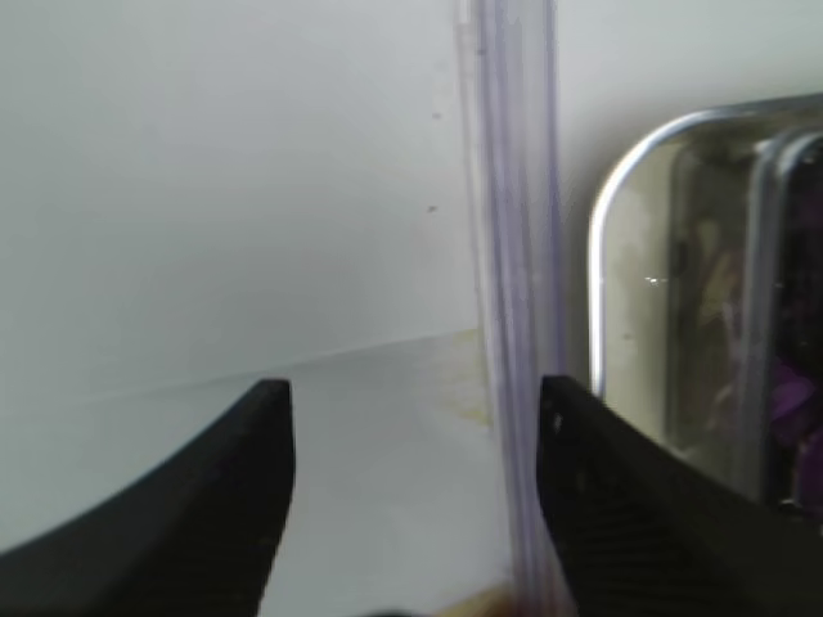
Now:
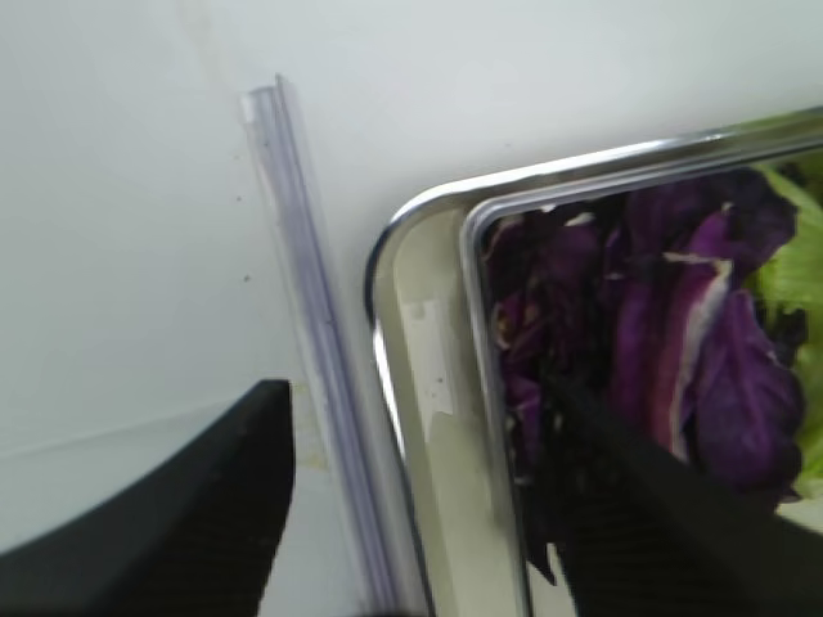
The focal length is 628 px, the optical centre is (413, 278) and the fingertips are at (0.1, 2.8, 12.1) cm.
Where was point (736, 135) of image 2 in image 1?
out of view
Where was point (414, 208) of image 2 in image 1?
[673, 132]
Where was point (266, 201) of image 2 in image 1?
[468, 121]
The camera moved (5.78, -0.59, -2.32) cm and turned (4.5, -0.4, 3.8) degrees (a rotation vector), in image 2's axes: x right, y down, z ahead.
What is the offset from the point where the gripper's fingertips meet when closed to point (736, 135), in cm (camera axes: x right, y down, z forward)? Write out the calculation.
In image 1: out of view, so can't triangulate
Estimated depth ~ 18.1 cm
Right of the camera = (x - centre x) * depth / focal length = (736 - 413) * 18.1 / 628 = 9.3 cm
Down from the camera = (y - centre y) * depth / focal length = (135 - 278) * 18.1 / 628 = -4.1 cm
From the fingertips = (right, down, depth) - fingertips = (9.3, -4.1, 18.1) - (0.1, 2.8, 12.1) = (9.2, -6.9, 6.0) cm
Between the fingers? no
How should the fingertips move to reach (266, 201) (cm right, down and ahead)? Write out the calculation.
In image 1: (468, 121)
Lens distortion: small
Without the rotation = (468, 121) rotated by (-4.5, 0.4, -3.8) degrees = (463, 169)
Parallax in x = 463 - 266 = 197 px
Pixels from centre = 463 - 413 = 50 px
Depth = (focal length * move right - pixels from centre * move ahead) / parallax = (628 * 5.78 - 50 * (-2.32)) / 197 = (3629.84 - (-116)) / 197 = 3745.84 / 197 = 19.0 cm
Right of the camera = (x - centre x) * depth / focal length = (266 - 413) * 19.0 / 628 = -4.4 cm
Down from the camera = (y - centre y) * depth / focal length = (201 - 278) * 19.0 / 628 = -2.3 cm
From the fingertips = (right, down, depth) - fingertips = (-4.4, -2.3, 19.0) - (0.1, 2.8, 12.1) = (-4.5, -5.1, 6.9) cm
Between the fingers? no
